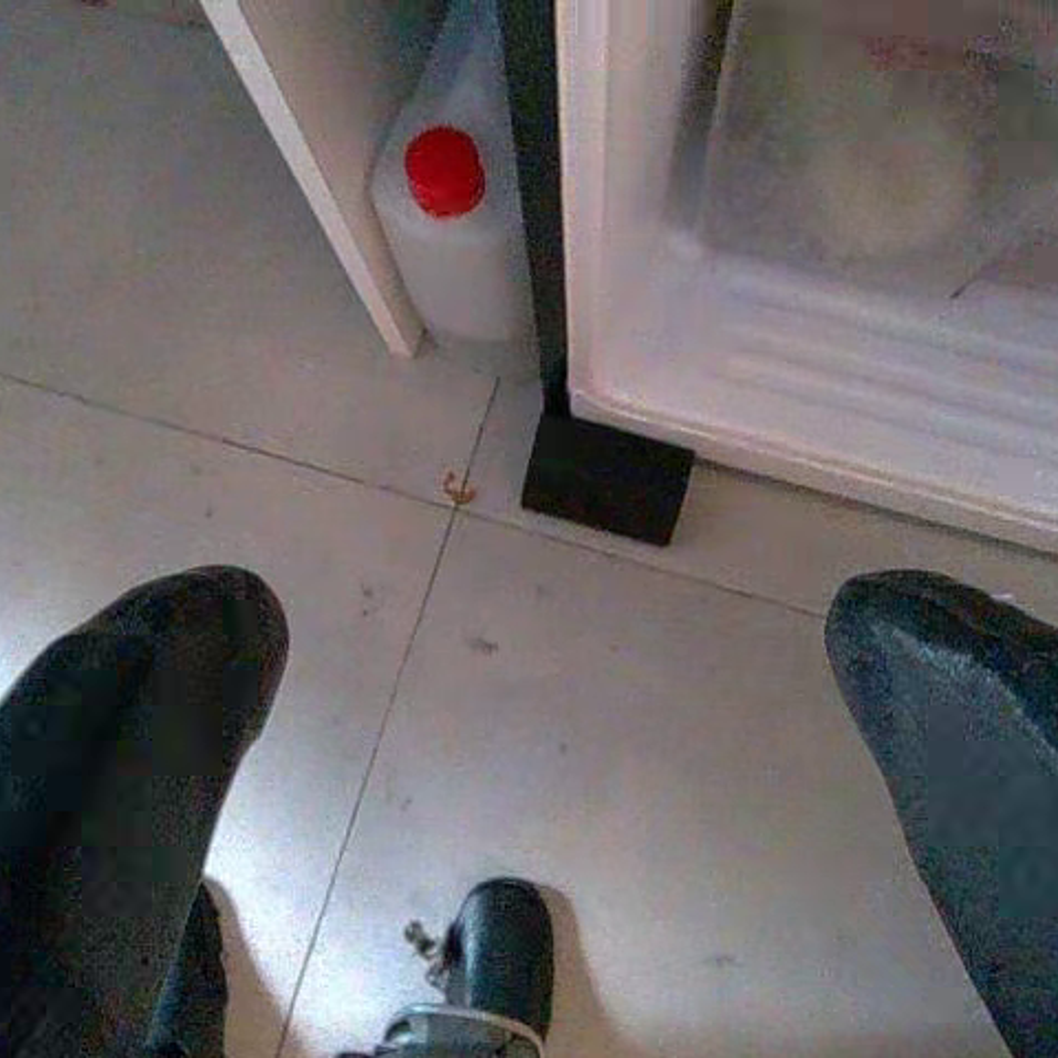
Measured across, the red cap comes to 0.040 m.
